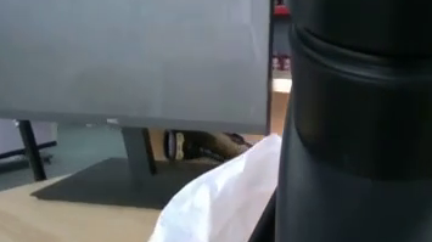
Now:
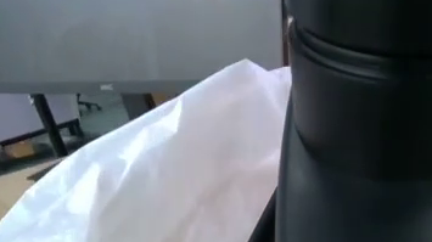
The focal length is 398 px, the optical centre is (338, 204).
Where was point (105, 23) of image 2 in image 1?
[117, 69]
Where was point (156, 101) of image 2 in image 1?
[155, 136]
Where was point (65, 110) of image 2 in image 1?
[46, 134]
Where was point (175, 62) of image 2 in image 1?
[177, 106]
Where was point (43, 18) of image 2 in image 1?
[60, 60]
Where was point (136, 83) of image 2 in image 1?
[140, 119]
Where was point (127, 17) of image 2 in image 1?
[137, 66]
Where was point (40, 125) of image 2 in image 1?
[18, 147]
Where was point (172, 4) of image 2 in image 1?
[178, 60]
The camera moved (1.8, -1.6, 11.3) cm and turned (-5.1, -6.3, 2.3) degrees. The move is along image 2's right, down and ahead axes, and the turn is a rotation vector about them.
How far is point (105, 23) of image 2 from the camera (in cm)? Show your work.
Same point in image 1: (117, 69)
Lens distortion: small
With the camera's turn undone = (117, 69) rotated by (5.1, 6.3, -2.3) degrees = (159, 45)
Parallax in x = 159 - 105 = 54 px
Pixels from centre = 159 - 338 = -179 px
Depth = (focal length × move right - pixels from centre × move ahead) / parallax = (398 × 1.8 - (-179) × 11.3) / 54 = (716.4 - (-2022.7)) / 54 = 2739.1 / 54 = 50.7 cm
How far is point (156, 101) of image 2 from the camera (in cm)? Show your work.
Same point in image 1: (155, 136)
Lens distortion: small
With the camera's turn undone = (155, 136) rotated by (5.1, 6.3, -2.3) degrees = (200, 109)
Parallax in x = 200 - 156 = 44 px
Pixels from centre = 200 - 338 = -138 px
Depth = (focal length × move right - pixels from centre × move ahead) / parallax = (398 × 1.8 - (-138) × 11.3) / 44 = (716.4 - (-1559.4)) / 44 = 2275.8 / 44 = 51.7 cm
